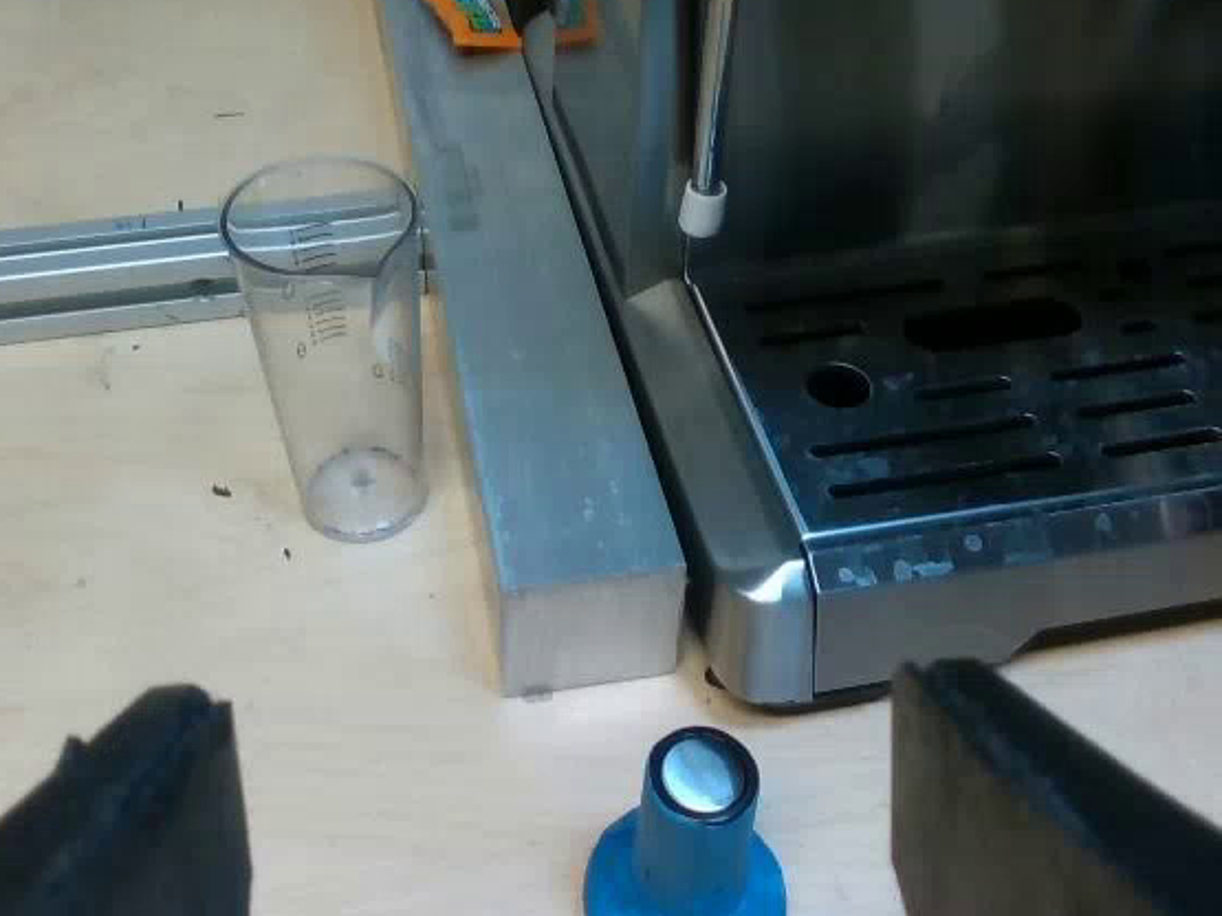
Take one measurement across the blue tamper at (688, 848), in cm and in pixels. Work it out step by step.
Physical size ~ 4.4 cm
Opposite edges: (595, 848), (769, 848)
Size in the image = 769 - 595 = 174 px
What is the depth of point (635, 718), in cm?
37.9
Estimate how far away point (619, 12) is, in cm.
39.7
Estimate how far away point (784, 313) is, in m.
0.410
